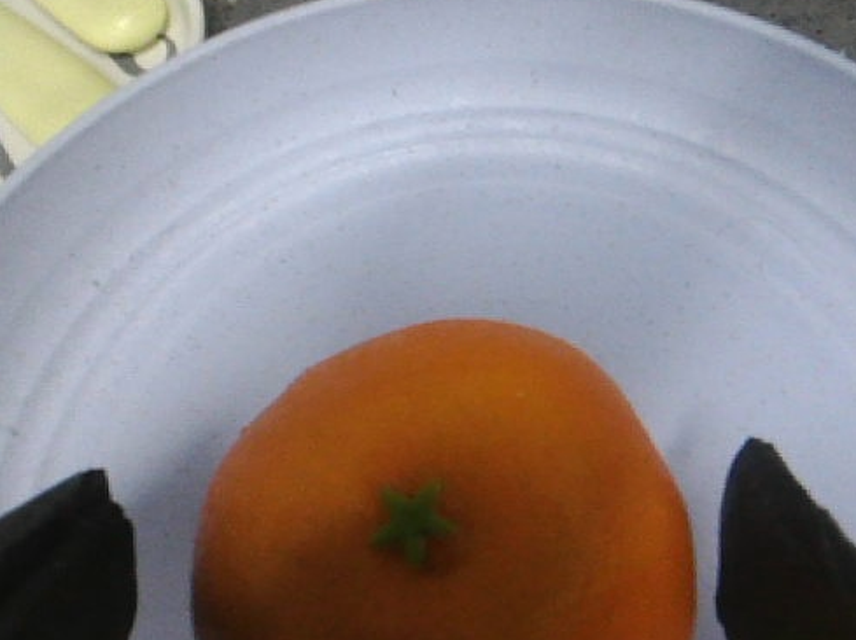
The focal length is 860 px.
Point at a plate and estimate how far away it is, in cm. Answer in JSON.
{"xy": [639, 173], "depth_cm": 18.3}
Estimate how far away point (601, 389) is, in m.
0.121
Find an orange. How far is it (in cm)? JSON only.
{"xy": [443, 598], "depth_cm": 10.1}
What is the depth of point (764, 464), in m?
0.101
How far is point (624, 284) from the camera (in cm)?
18.1
